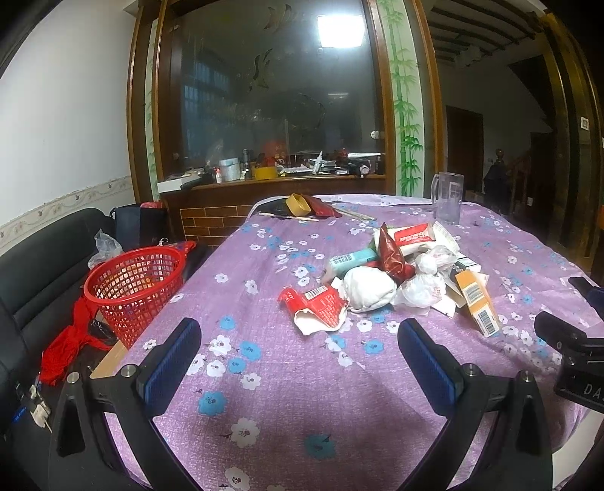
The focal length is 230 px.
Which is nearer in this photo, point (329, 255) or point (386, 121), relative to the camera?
point (329, 255)

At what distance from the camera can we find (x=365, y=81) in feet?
2.965

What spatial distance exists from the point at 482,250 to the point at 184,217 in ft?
4.381

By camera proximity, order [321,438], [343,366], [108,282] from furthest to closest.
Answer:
[108,282], [343,366], [321,438]

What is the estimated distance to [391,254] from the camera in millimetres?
271

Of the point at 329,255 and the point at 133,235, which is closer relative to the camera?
the point at 329,255

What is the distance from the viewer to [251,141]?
3.691 ft

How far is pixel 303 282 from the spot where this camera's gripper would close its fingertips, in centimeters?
21.3

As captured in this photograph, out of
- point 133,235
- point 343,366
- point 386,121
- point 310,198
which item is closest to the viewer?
point 343,366

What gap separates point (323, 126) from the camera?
104.3 cm

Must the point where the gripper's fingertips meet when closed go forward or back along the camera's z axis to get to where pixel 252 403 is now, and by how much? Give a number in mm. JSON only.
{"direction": "forward", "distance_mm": 31}

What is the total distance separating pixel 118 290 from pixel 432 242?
0.579m

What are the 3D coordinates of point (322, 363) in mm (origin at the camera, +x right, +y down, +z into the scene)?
(21, 107, 205)

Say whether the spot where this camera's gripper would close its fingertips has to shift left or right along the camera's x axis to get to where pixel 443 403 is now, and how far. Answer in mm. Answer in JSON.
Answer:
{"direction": "right", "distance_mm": 51}

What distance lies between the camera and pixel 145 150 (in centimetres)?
118.3

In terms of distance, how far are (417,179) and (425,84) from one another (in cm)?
53.2

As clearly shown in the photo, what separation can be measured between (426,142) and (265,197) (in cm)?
87.7

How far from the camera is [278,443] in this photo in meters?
0.124

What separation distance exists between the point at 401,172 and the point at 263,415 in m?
1.219

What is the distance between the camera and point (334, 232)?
543 mm

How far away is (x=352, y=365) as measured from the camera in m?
0.196

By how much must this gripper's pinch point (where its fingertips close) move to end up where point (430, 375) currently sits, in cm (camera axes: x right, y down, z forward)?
(5.0, 1.3, -6.1)

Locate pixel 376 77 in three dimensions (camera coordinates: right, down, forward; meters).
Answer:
(0.374, -0.851, 0.848)

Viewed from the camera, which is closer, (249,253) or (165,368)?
(165,368)

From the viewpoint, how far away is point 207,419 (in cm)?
14.0

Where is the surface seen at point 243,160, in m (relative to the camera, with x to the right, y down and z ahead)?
(-0.295, -0.481, 1.122)

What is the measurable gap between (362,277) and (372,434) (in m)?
0.174
